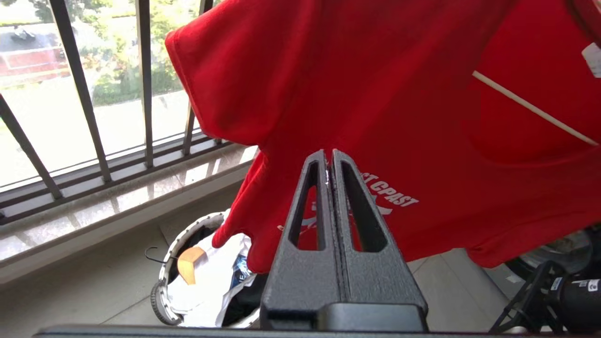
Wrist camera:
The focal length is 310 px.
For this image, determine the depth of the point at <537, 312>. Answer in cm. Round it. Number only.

57

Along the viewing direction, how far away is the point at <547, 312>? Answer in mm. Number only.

583

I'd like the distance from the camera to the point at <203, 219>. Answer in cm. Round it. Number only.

97

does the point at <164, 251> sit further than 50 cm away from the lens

Yes

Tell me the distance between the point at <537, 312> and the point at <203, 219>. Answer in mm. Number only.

865

